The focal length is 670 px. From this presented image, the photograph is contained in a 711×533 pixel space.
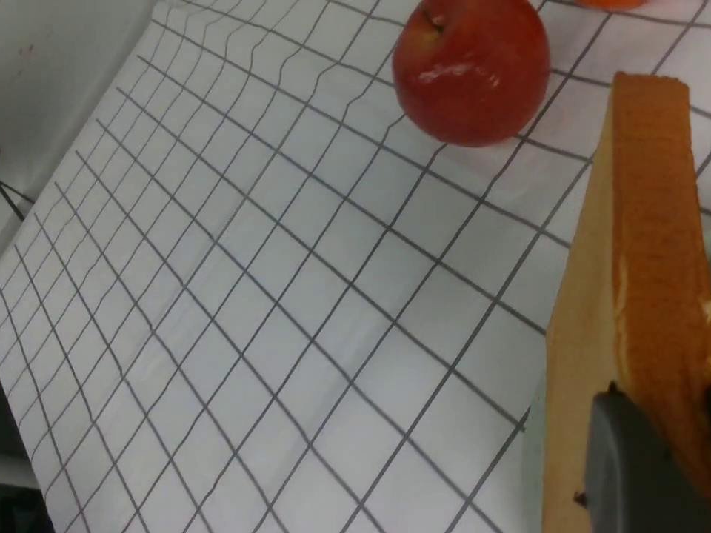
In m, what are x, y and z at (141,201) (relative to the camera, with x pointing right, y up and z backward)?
(-0.196, 0.059, -0.633)

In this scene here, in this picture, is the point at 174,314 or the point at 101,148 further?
the point at 101,148

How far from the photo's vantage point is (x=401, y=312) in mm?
376

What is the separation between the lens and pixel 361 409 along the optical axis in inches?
14.43

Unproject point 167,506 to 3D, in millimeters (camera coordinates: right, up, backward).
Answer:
(-121, -154, -439)

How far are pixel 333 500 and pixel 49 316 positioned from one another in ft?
1.39

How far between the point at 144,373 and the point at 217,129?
8.61 inches

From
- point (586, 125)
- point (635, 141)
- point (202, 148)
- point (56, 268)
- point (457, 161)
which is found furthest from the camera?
point (56, 268)

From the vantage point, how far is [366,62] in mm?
495

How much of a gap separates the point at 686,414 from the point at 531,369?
0.21m

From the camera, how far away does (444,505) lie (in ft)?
1.02

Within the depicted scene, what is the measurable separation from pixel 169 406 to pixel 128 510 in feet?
0.24

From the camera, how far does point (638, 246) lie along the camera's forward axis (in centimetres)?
11.4

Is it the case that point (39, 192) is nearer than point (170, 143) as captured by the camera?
No

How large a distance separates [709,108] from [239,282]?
31.5 cm

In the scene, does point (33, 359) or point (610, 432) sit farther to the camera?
point (33, 359)

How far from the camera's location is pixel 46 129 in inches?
32.49

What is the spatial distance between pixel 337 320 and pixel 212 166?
23.2cm

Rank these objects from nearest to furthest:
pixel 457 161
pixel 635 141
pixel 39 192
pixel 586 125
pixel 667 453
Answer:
1. pixel 667 453
2. pixel 635 141
3. pixel 586 125
4. pixel 457 161
5. pixel 39 192

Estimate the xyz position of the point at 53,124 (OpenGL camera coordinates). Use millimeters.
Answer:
(-351, 165, -816)

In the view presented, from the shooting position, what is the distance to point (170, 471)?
451mm

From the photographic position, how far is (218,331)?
18.76 inches

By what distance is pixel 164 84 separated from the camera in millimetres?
708
